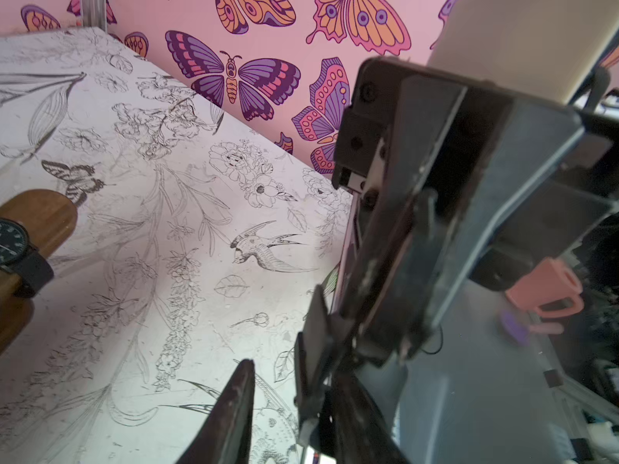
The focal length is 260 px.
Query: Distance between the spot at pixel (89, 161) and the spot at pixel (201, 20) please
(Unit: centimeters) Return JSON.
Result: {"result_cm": 37.9}
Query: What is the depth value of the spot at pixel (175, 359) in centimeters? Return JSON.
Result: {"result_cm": 28.5}
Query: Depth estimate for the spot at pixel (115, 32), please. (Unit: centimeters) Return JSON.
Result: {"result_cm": 59.3}
